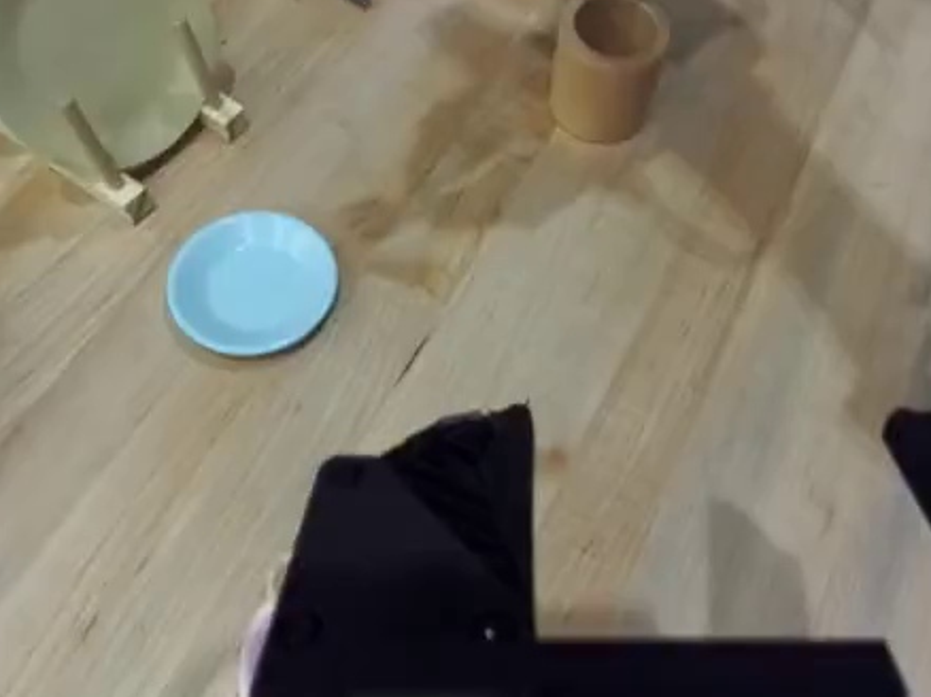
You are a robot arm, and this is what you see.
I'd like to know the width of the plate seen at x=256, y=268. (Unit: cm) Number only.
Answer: 7.7
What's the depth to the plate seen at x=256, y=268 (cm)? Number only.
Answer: 37.7
